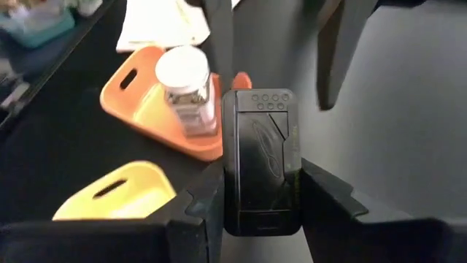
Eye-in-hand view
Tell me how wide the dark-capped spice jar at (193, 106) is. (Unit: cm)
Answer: Looks like 4.8 cm.
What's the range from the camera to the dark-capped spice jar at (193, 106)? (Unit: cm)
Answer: That's 24.0 cm.
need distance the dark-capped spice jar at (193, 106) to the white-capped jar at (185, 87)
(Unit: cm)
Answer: About 3.0 cm.
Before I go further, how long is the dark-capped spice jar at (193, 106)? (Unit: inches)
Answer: around 4.1 in
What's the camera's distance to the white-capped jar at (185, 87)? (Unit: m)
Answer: 0.214 m from the camera.
